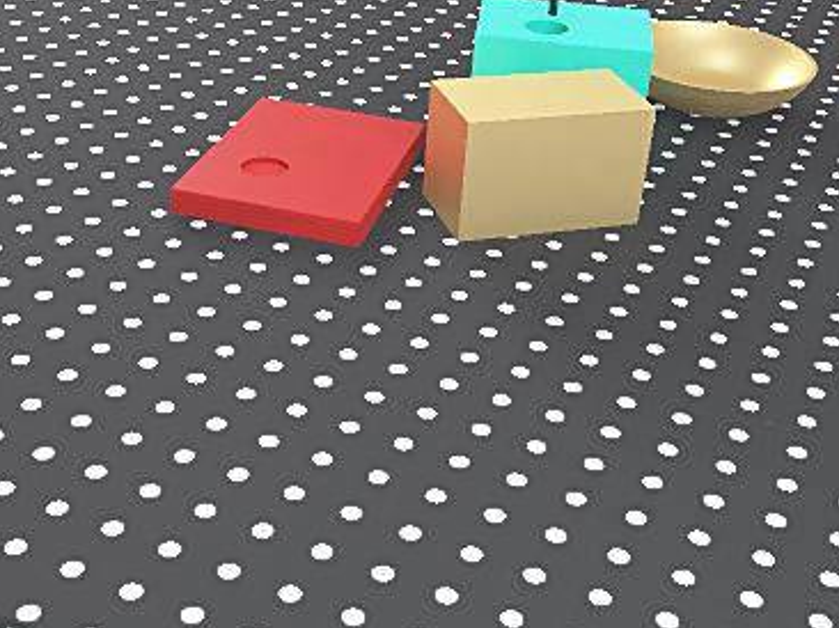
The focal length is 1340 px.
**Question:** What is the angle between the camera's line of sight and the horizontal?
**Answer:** 31 deg

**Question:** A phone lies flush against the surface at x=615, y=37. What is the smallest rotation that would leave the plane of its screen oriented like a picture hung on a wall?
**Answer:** 89 deg

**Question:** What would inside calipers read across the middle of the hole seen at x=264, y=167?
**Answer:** 0.03 m

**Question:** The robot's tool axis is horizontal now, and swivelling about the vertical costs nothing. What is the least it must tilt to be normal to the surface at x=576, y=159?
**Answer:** 0 deg

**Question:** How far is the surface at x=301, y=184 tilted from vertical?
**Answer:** 90 deg

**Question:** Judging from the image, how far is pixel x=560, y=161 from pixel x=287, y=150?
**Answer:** 0.16 m

